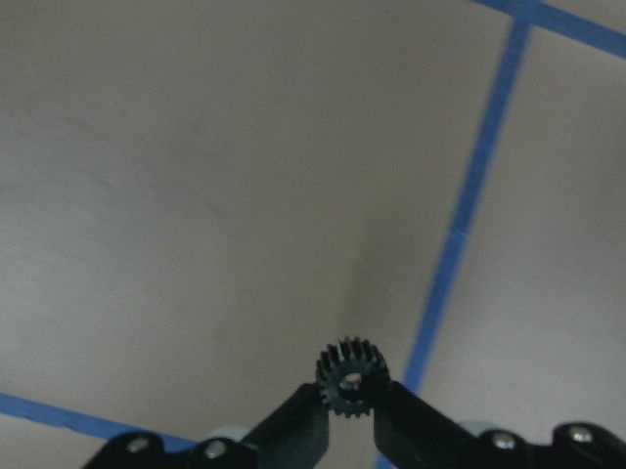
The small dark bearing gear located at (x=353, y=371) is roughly 2.0 centimeters across.
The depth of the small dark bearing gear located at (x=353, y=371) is 13.0 centimeters.
